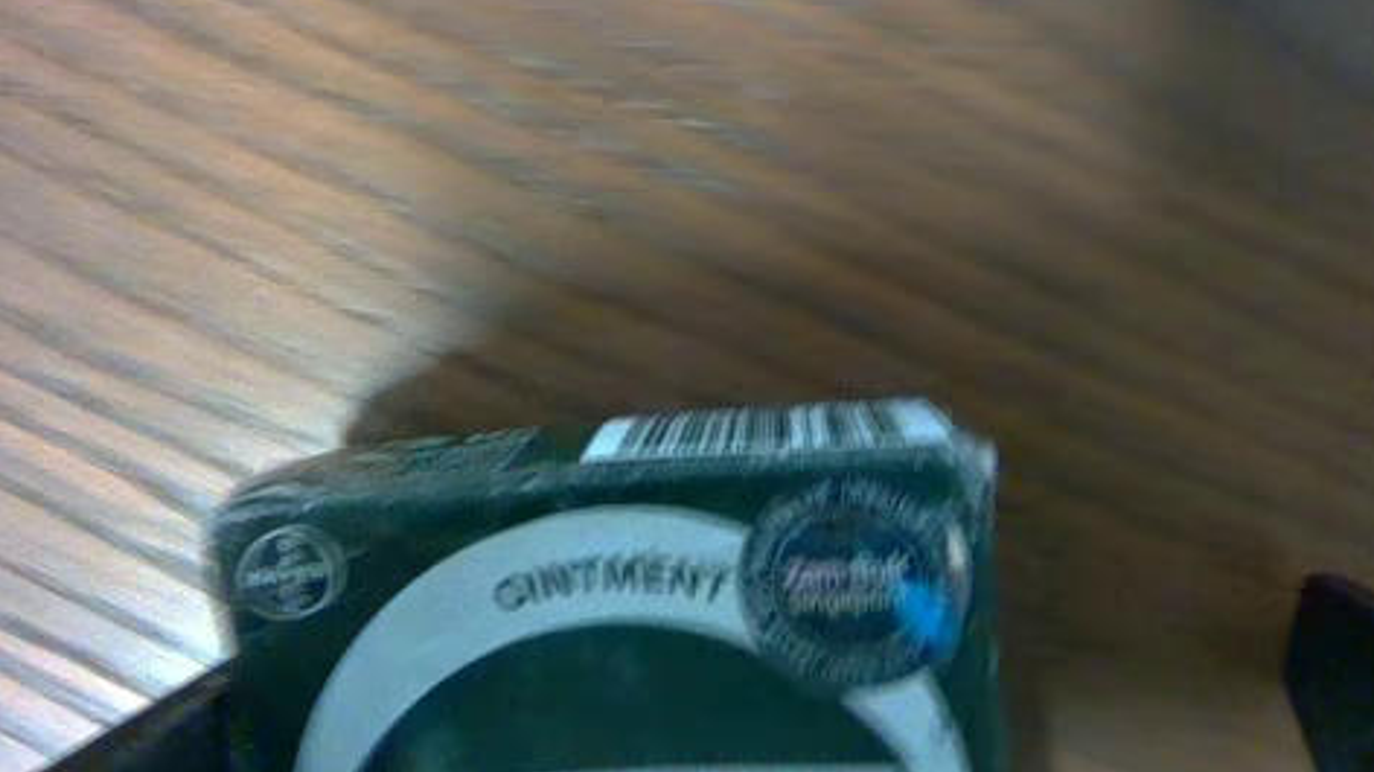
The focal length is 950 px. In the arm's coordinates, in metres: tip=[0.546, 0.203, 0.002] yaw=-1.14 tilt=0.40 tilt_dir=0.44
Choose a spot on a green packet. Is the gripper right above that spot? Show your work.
Green packet: at (618, 636)
Spot straight below the gripper: (778, 686)
Gap right in the image ≈ -0.012 m
Gap up in the image ≈ 0.013 m
Image right, in the arm's axes = (cos(yaw), sin(yaw)) = (cos(-1.14), sin(-1.14)) = (0.418, -0.909)
Image up, in the arm's axes = (-sin(yaw), cos(yaw)) = (0.909, 0.418)
Move = gap right × image right + gap up × image up = -0.012 × (0.418, -0.909) + 0.013 × (0.909, 0.418) = (0.007, 0.016) m
New position = tip + move = (0.546, 0.203) + (0.007, 0.016) = (0.553, 0.219) m
Length of the move = √(0.007² + 0.016²) = 0.017 m
Lined up (within 0.02 m)? 0.017 < 0.02, so yes
